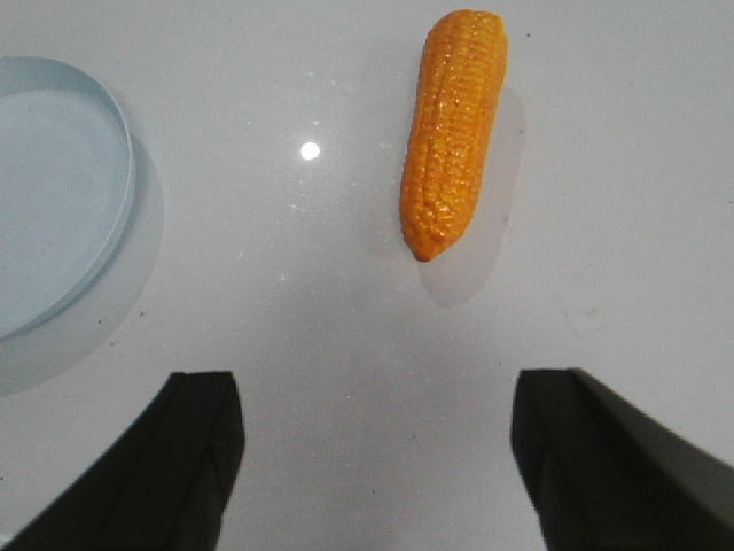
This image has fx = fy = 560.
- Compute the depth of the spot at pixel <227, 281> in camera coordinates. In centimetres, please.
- approx. 30.4 centimetres
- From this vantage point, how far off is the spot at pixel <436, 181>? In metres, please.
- approx. 0.267 metres
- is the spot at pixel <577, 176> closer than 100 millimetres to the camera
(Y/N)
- N
